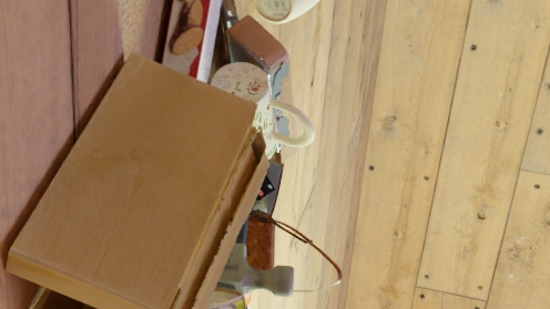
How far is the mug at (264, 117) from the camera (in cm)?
105.4
